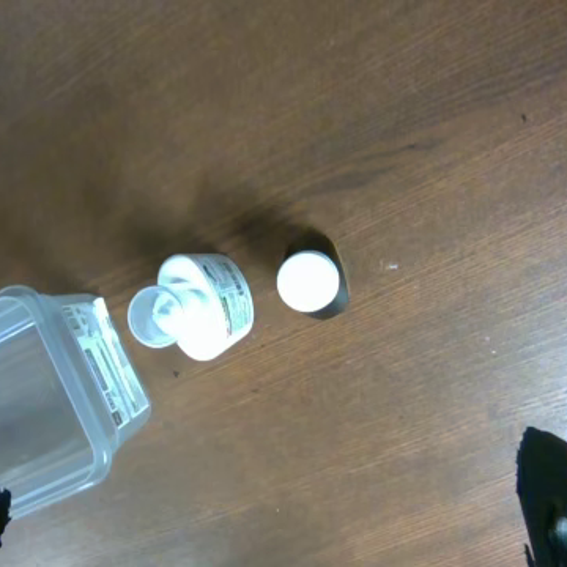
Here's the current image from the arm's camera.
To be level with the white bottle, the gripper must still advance 16.9 cm.
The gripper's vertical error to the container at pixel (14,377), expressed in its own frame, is 18.0 cm down.
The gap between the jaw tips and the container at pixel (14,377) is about 38.4 cm.
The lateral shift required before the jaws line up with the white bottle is 2.3 cm to the left.
